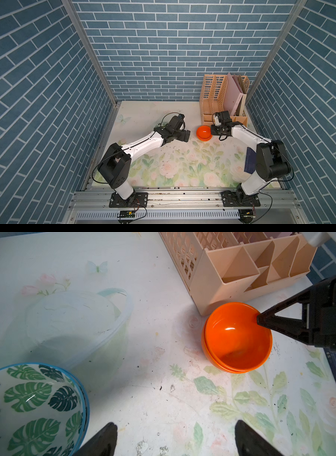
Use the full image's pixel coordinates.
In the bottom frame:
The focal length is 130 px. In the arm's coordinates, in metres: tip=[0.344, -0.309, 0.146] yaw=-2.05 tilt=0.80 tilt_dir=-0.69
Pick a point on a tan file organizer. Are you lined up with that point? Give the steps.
Tan file organizer: at (232, 270)
Going straight down, the gripper lands at: (160, 405)
Offset right in the picture: about 0.126 m
Offset up in the picture: about 0.228 m
Picture right, in the arm's axes = (cos(yaw), sin(yaw)) = (cos(-2.05), sin(-2.05)) = (-0.461, -0.887)
Picture up, in the arm's axes = (-sin(yaw), cos(yaw)) = (0.887, -0.461)
Move = offset right * picture right + offset up * picture up = 0.126 * (-0.461, -0.887) + 0.228 * (0.887, -0.461) = (0.144, -0.217) m
Goal = tip + move = (0.344, -0.309) + (0.144, -0.217) = (0.488, -0.526) m
Distance to move = sqrt(0.144^2 + (-0.217)^2) = 0.260 m
Lined up (within 0.02 m)? 0.260 >= 0.02, so no
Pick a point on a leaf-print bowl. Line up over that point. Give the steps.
Leaf-print bowl: at (38, 407)
Going straight down, the gripper lands at: (160, 405)
Offset right in the picture: about -0.170 m
Offset up in the picture: about 0.003 m
Picture right, in the arm's axes = (cos(yaw), sin(yaw)) = (cos(-2.05), sin(-2.05)) = (-0.461, -0.887)
Picture up, in the arm's axes = (-sin(yaw), cos(yaw)) = (0.887, -0.461)
Move = offset right * picture right + offset up * picture up = -0.170 * (-0.461, -0.887) + 0.003 * (0.887, -0.461) = (0.081, 0.149) m
Goal = tip + move = (0.344, -0.309) + (0.081, 0.149) = (0.425, -0.160) m
Distance to move = sqrt(0.081^2 + 0.149^2) = 0.170 m
Lined up before the move (within 0.02 m)? 0.170 >= 0.02, so no
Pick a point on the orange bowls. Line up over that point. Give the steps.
Orange bowls: at (236, 340)
Going straight down, the gripper lands at: (160, 405)
Offset right in the picture: about 0.145 m
Offset up in the picture: about 0.111 m
Picture right, in the arm's axes = (cos(yaw), sin(yaw)) = (cos(-2.05), sin(-2.05)) = (-0.461, -0.887)
Picture up, in the arm's axes = (-sin(yaw), cos(yaw)) = (0.887, -0.461)
Move = offset right * picture right + offset up * picture up = 0.145 * (-0.461, -0.887) + 0.111 * (0.887, -0.461) = (0.032, -0.180) m
Goal = tip + move = (0.344, -0.309) + (0.032, -0.180) = (0.376, -0.489) m
Distance to move = sqrt(0.032^2 + (-0.180)^2) = 0.183 m
Lined up before the move (within 0.02 m)? 0.183 >= 0.02, so no
